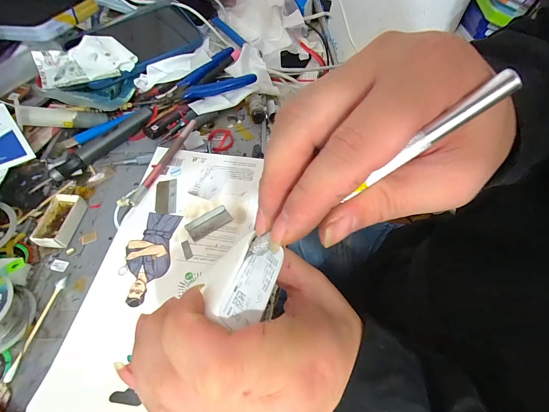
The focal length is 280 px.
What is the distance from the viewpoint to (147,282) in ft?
0.729

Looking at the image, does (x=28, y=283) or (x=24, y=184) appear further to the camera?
(x=24, y=184)

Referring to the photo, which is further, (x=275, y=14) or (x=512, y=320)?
(x=275, y=14)

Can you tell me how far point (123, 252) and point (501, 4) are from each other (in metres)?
0.963

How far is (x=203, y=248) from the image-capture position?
238mm

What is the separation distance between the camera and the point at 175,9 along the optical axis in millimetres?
388

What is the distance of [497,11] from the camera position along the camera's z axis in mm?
686

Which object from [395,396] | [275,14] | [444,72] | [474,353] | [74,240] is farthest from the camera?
[275,14]

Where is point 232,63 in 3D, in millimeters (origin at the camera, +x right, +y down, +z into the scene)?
(-57, -190, 369)

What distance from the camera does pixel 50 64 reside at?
1.091ft

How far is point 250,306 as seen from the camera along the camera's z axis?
12.4 cm

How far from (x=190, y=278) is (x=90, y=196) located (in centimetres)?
14.8

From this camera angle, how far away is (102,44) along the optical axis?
345 millimetres

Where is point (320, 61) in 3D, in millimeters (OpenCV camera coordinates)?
(72, -223, 428)

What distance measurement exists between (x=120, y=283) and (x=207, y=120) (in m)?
0.204

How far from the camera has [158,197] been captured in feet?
0.872

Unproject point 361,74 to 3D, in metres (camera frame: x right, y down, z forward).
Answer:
(0.034, -0.052, 0.109)

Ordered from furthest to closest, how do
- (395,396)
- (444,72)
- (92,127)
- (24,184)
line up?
(92,127) → (24,184) → (395,396) → (444,72)

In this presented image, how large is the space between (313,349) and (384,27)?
1055 mm

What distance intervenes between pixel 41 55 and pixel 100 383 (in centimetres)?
36.4

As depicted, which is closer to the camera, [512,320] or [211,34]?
[512,320]

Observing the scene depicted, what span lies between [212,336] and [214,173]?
7.97 inches

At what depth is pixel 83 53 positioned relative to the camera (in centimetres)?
33.9
